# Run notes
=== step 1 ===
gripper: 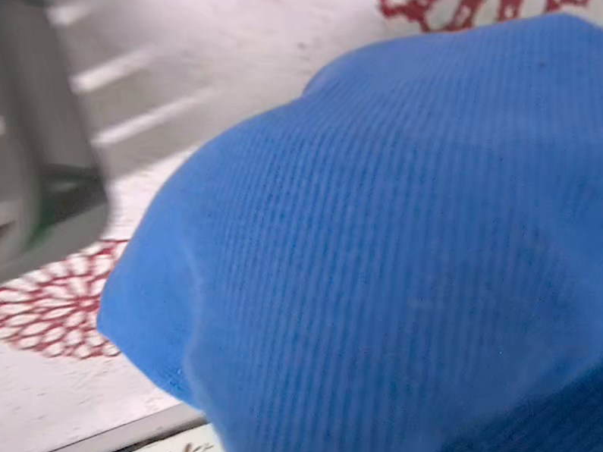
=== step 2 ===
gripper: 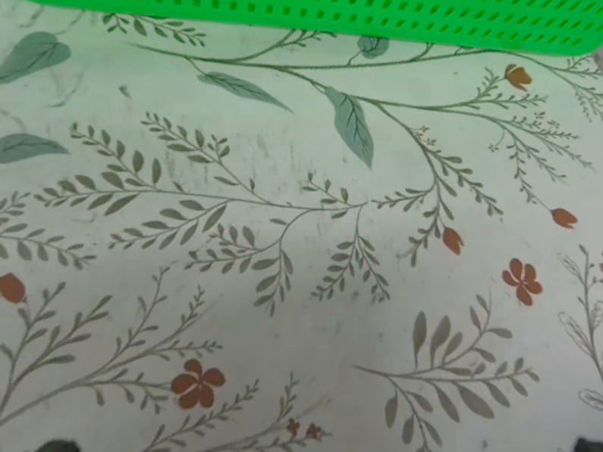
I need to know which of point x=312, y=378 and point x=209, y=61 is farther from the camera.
point x=209, y=61

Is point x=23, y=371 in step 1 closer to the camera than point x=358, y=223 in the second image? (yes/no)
No.

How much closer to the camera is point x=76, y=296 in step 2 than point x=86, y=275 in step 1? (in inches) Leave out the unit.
9.3

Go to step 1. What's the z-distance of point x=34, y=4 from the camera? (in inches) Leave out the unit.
7.8

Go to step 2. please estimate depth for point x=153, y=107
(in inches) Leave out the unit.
7.9

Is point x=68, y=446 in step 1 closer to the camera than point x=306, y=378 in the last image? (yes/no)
No.

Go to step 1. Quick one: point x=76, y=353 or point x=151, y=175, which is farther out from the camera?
point x=76, y=353

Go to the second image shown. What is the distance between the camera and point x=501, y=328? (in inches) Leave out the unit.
7.5

